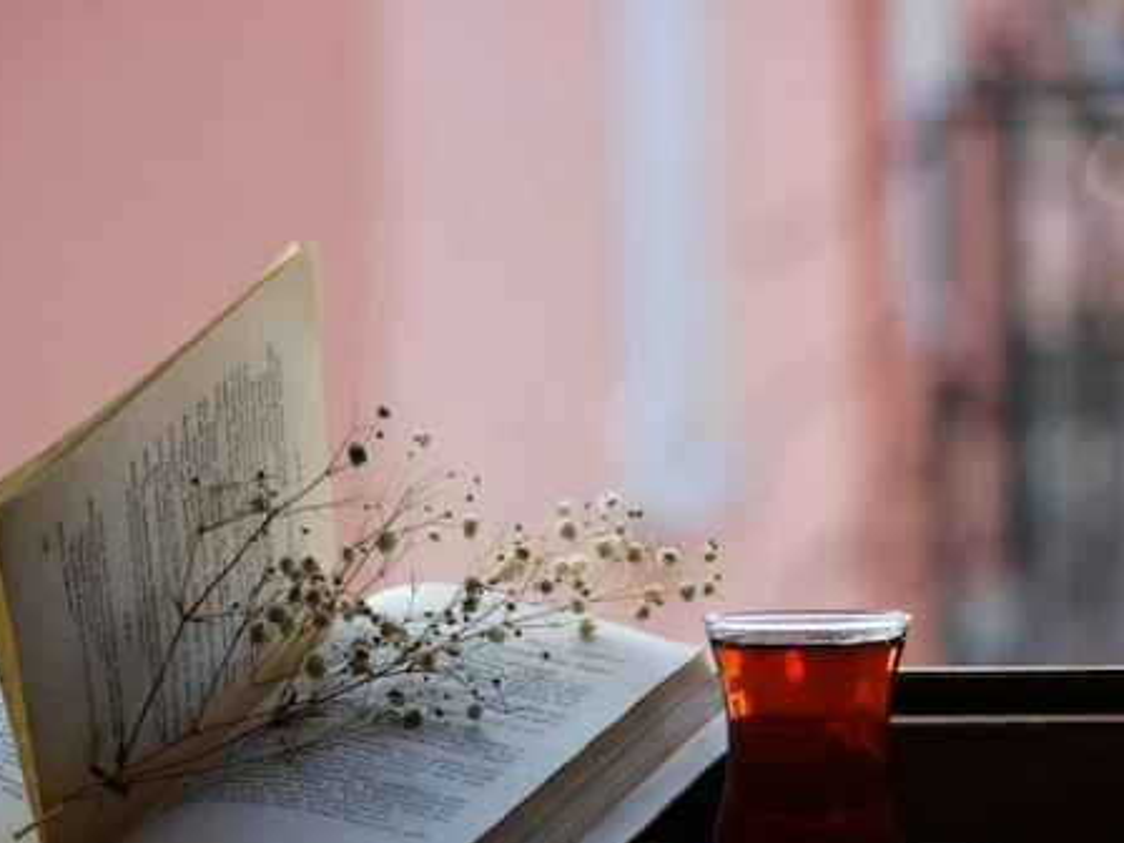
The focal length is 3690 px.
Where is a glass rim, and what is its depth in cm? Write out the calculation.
Location: (809, 625)
Opposite edges: (706, 625), (909, 625)
Size in the image = 909 - 706 = 203 px
Real size ≈ 5.8 cm
Distance from the camera = focal length * real size / size in the image = 3690 * 5.8 / 203 = 105.4 cm
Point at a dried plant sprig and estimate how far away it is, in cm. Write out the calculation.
Location: (360, 638)
Opposite edges: (18, 834), (716, 543)
Size in the image = sqrt((716 - 18)^2 + (834 - 543)^2) = 756 px
Real size ≈ 23.5 cm
Distance from the camera = focal length * real size / size in the image = 3690 * 23.5 / 756 = 114.7 cm
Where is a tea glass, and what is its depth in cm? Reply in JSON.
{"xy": [806, 743], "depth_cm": 104.5}
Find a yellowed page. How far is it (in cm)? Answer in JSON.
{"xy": [131, 550], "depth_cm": 107.1}
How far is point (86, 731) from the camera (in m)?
1.059
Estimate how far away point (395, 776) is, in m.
1.079
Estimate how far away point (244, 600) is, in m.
1.131
